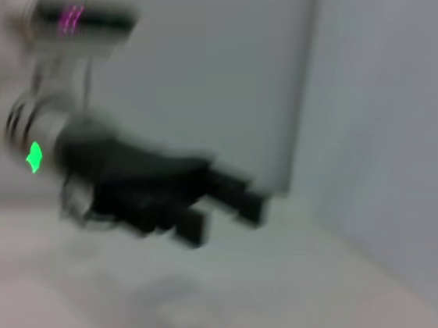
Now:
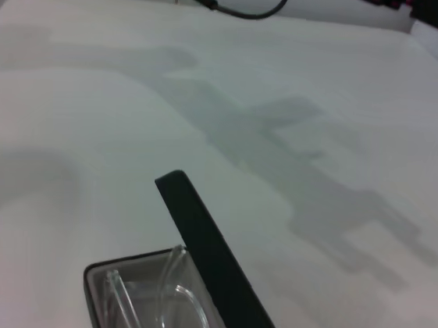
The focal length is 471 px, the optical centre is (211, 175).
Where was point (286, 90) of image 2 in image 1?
[206, 252]
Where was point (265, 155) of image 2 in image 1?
[198, 321]
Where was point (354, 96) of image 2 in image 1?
[265, 247]
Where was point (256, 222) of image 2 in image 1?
out of view
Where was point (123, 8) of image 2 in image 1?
[45, 195]
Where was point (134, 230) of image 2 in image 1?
out of view
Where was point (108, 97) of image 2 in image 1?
[42, 290]
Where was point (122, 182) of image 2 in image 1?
out of view
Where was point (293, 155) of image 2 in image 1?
[222, 316]
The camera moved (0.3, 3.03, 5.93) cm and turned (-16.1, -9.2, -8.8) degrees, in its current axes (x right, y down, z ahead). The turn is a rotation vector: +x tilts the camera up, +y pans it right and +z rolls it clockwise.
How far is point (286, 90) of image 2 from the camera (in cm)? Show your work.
In image 1: (206, 252)
Lens distortion: small
Without the rotation = (206, 252) rotated by (16.1, 9.2, 8.8) degrees = (281, 123)
Parallax in y = 123 - 90 = 33 px
Pixels from centre = 123 - 175 = -52 px
Depth = (focal length * move down - pixels from centre * move ahead) / parallax = (471 * 3.03 - (-52) * 5.93) / 33 = (1427.13 - (-308.36)) / 33 = 1735.49 / 33 = 52.6 cm
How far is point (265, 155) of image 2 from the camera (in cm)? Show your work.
In image 1: (198, 321)
Lens distortion: small
Without the rotation = (198, 321) rotated by (16.1, 9.2, 8.8) degrees = (262, 187)
Parallax in y = 187 - 155 = 32 px
Pixels from centre = 187 - 175 = 12 px
Depth = (focal length * move down - pixels from centre * move ahead) / parallax = (471 * 3.03 - 12 * 5.93) / 32 = (1427.13 - 71.16) / 32 = 1355.97 / 32 = 42.4 cm
